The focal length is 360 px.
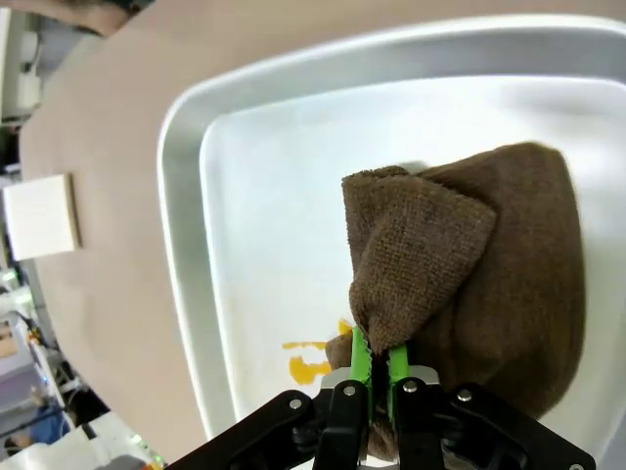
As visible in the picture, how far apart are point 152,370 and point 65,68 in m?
2.968

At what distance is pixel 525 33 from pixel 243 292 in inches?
8.36

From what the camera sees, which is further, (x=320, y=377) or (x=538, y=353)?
(x=320, y=377)

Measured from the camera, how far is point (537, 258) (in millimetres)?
113

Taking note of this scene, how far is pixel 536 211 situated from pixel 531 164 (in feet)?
0.058

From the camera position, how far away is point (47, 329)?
1.680 meters

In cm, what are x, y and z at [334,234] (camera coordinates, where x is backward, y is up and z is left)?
(-18.0, 0.6, -1.3)

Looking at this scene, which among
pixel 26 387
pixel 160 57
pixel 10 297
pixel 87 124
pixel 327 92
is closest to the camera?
pixel 327 92

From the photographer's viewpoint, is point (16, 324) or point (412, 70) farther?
point (16, 324)

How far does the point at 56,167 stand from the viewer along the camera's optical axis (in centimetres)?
44.0

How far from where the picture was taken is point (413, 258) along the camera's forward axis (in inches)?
4.75

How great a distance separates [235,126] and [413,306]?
0.486ft

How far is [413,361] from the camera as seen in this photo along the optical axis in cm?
12.9

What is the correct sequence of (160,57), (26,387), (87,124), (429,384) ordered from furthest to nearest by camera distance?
(26,387) → (87,124) → (160,57) → (429,384)

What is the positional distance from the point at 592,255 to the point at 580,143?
0.044 metres

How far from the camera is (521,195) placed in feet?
0.372

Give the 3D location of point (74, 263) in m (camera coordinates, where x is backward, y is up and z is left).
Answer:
(-0.461, -0.027, 0.352)

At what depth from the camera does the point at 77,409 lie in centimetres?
178.3

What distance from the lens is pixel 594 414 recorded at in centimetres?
11.4

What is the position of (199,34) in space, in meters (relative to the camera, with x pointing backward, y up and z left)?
(-0.208, 0.144, 0.074)

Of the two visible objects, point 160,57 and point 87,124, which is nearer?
point 160,57

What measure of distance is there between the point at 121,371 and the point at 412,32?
51.6cm

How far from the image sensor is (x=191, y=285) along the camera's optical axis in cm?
24.1
